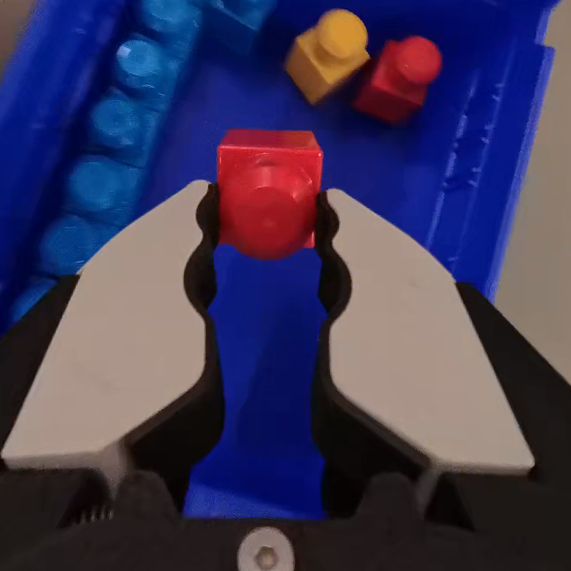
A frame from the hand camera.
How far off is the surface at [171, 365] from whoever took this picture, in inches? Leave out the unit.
3.1
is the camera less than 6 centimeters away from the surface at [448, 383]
No.
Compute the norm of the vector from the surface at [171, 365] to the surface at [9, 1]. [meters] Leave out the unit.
0.293
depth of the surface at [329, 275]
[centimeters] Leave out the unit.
10.6
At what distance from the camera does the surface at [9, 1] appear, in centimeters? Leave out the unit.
25.7
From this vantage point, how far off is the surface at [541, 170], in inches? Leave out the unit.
13.0
